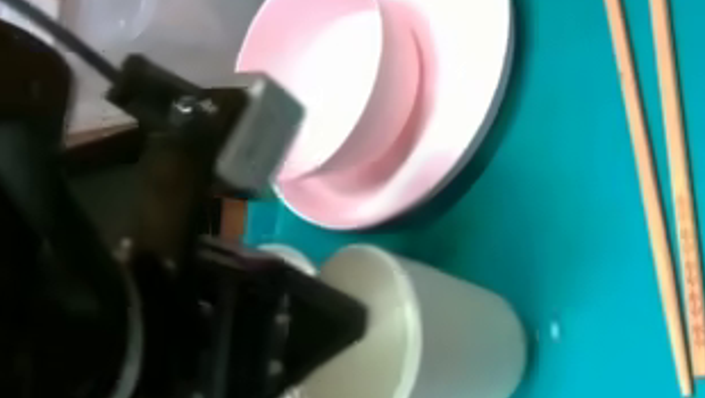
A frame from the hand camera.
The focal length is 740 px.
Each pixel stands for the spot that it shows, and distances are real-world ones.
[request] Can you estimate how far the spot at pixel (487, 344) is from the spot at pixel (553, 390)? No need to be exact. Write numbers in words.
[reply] Four centimetres.
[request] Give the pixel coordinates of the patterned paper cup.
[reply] Not in view.
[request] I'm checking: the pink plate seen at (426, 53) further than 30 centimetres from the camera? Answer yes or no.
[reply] Yes.
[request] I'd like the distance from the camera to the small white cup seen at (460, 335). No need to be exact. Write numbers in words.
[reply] Thirty centimetres.
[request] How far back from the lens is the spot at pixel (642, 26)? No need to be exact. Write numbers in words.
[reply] Thirty-three centimetres.
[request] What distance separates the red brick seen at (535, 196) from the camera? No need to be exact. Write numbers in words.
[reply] Red brick not found.
